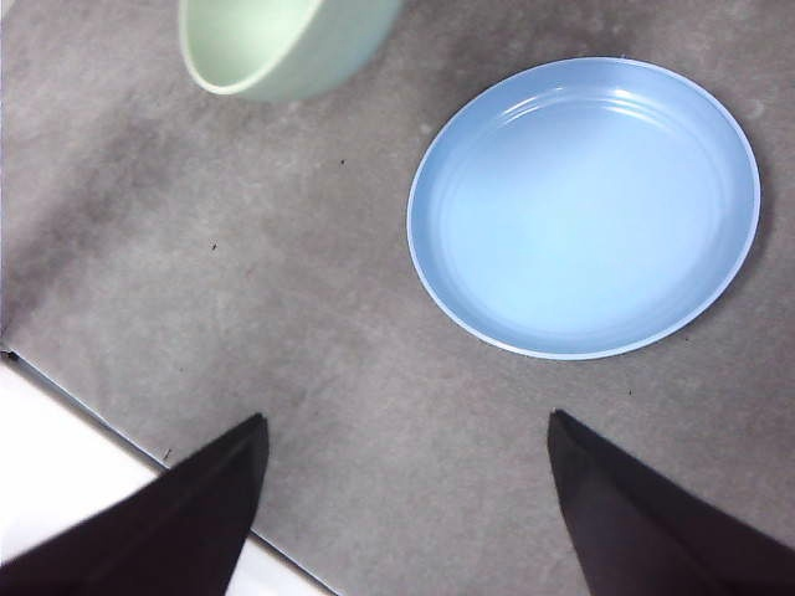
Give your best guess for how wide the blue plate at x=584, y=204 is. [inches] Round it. Around 8 inches.
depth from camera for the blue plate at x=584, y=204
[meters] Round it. Around 0.35 meters.
